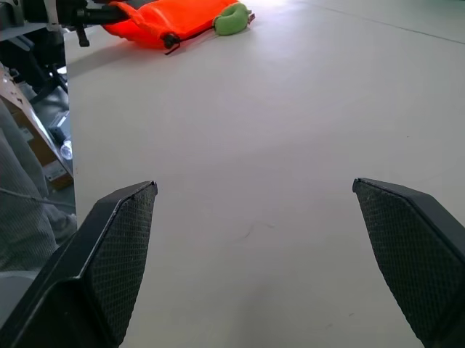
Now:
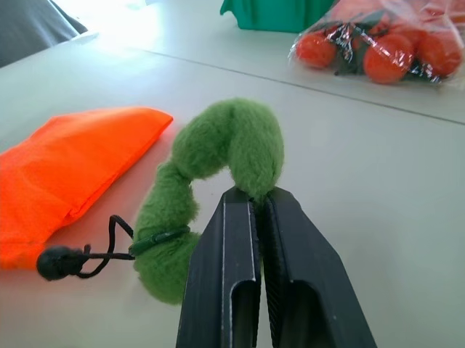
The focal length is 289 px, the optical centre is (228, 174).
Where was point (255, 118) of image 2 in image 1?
moved
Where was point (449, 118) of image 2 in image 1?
out of view
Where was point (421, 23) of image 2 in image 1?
out of view
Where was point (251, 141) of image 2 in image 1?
moved
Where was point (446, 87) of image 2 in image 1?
out of view
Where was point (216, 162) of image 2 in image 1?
moved
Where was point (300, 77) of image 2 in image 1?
out of view
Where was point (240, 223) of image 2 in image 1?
on the gripper
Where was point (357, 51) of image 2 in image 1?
out of view
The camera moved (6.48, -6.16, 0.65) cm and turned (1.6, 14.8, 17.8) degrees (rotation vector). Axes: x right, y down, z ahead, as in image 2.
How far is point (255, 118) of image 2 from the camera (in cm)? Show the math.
Match in image 1: it moved, so can't triangulate
Depth ≈ 9.0 cm
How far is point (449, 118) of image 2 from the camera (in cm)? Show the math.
Match in image 1: out of view, so can't triangulate
Depth ≈ 21.6 cm
